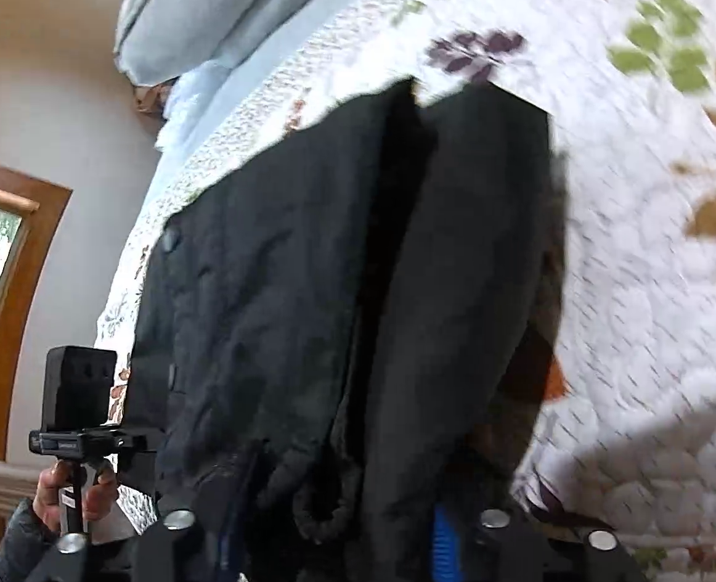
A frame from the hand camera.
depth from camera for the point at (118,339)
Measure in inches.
Depth: 29.2 in.
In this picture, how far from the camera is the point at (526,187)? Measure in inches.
It's about 4.4 in away.
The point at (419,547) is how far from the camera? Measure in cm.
Depth: 8.6 cm.
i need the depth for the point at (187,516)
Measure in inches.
Maybe 2.7 in.
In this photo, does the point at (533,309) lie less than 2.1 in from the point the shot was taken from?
No
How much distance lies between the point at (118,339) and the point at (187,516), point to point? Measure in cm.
About 84.7 cm, straight-line.
